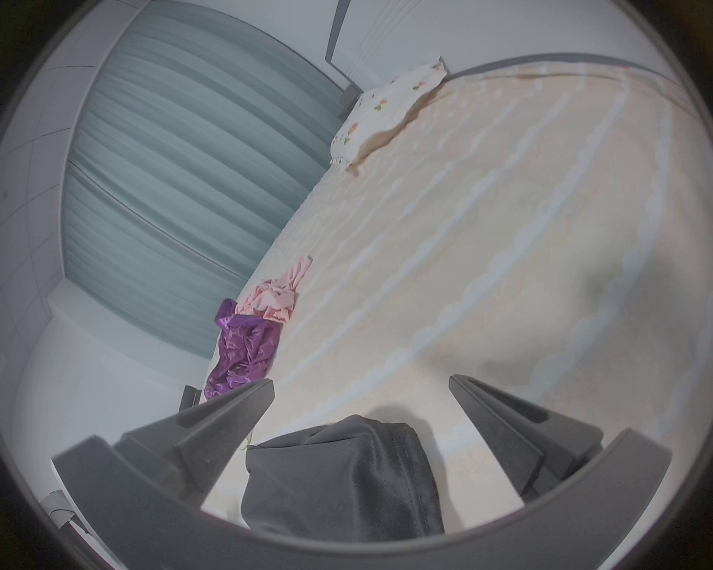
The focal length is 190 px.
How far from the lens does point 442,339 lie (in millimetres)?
138

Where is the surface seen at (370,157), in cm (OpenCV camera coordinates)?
(4.1, -36.2, 48.5)

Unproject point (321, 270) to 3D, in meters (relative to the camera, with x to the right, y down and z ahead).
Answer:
(-0.067, -0.029, 0.366)

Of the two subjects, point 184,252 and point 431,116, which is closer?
point 431,116

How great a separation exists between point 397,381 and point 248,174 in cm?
159.7

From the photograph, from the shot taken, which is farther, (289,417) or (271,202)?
(271,202)

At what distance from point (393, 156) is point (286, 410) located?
524 millimetres

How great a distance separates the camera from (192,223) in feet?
4.108

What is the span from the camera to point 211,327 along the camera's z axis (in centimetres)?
189.2

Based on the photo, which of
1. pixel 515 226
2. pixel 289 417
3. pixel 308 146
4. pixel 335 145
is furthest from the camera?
pixel 308 146

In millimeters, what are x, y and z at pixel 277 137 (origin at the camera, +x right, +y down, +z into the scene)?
(-550, -1040, 1084)

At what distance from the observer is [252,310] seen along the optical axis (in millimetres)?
419

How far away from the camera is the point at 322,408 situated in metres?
0.193

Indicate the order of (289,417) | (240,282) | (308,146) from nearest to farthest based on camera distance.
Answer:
(289,417), (308,146), (240,282)

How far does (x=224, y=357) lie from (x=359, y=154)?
64.4 centimetres

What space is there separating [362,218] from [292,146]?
4.194 feet

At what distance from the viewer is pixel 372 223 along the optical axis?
0.300 metres

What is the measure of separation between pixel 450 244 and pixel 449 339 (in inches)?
3.55

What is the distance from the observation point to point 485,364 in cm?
10.6

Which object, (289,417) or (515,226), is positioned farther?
(289,417)

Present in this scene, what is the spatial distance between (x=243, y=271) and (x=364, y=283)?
172.3 cm

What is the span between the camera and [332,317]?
26.3 cm

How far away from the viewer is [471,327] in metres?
0.125
